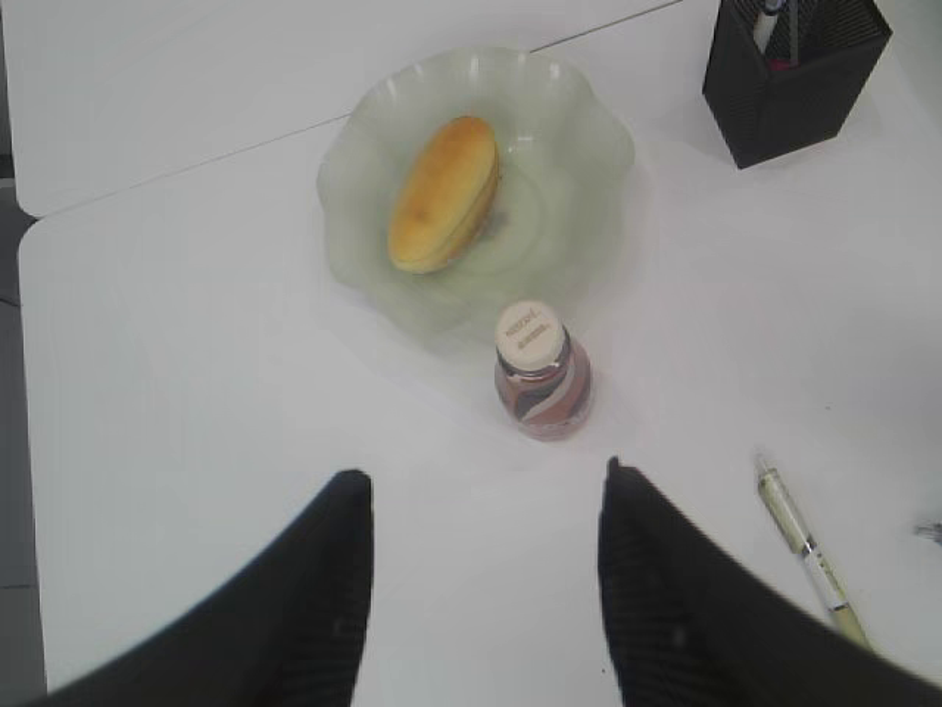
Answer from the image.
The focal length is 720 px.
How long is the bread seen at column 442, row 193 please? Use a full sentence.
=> From one end to the other, the bread seen at column 442, row 193 is roughly 0.118 m.
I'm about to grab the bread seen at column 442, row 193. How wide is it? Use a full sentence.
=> The width of the bread seen at column 442, row 193 is 0.061 m.
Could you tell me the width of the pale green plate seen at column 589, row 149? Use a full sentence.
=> For the pale green plate seen at column 589, row 149, the width is 0.202 m.
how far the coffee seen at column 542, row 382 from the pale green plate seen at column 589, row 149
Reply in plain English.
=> Straight-line distance, the coffee seen at column 542, row 382 to the pale green plate seen at column 589, row 149: 0.212 m.
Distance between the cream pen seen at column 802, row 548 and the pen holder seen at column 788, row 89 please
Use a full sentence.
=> The distance separating the cream pen seen at column 802, row 548 and the pen holder seen at column 788, row 89 is roughly 0.274 m.
